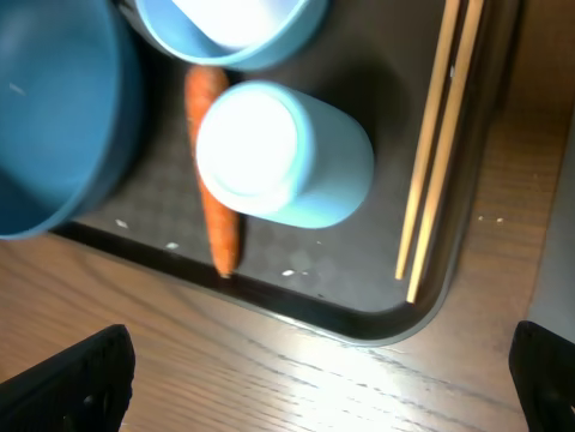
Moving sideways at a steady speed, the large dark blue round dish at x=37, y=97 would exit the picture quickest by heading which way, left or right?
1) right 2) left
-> 2) left
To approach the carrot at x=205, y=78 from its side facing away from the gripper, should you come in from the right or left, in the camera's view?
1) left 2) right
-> 1) left
